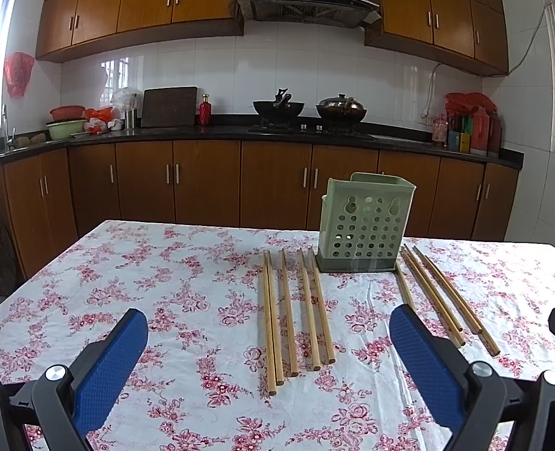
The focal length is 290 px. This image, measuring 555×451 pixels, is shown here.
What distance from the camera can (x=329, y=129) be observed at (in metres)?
1.656

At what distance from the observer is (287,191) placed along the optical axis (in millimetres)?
1571

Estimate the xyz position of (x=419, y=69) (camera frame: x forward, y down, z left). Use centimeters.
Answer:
(180.8, -118.4, -108.8)

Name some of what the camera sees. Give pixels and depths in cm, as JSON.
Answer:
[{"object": "floral-clothed table", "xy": [185, 429], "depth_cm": 17.6}, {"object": "pale green perforated utensil holder", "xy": [365, 226], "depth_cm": 40.7}]

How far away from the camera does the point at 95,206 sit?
62.27 inches

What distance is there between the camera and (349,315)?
1.087 ft

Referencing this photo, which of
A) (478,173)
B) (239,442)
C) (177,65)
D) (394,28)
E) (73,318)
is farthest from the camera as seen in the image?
(177,65)

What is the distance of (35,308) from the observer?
0.264 m

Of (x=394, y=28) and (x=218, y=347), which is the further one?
(x=394, y=28)

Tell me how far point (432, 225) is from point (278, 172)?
1.016m

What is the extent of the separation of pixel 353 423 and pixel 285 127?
1621 mm

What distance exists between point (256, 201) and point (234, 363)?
1363mm

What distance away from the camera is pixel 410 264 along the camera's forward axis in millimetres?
459

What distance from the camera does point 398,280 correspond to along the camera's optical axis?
41.3 centimetres

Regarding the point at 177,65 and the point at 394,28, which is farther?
the point at 177,65

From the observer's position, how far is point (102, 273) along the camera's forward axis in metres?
0.364

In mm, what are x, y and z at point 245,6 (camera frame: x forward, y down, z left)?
(1421, -1350, 188)

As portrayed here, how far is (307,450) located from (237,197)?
4.802ft
